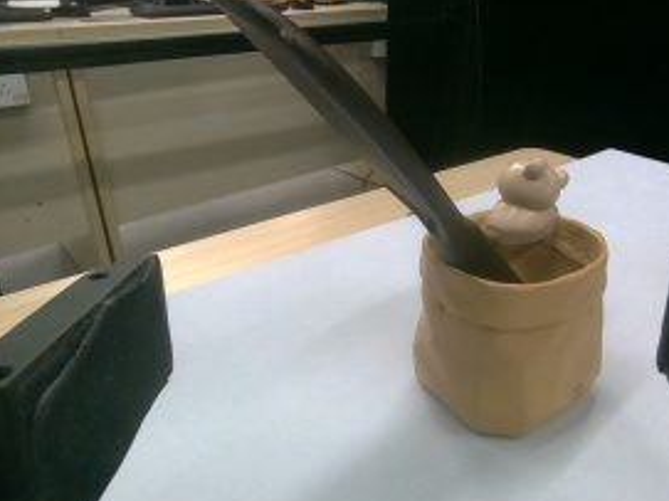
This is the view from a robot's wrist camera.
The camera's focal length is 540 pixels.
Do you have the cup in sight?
yes
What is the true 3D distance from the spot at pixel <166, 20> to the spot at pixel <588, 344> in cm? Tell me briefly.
Around 133.0 centimetres.
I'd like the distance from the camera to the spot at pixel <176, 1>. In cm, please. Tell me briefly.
The camera is 156.6 centimetres from the spot at pixel <176, 1>.
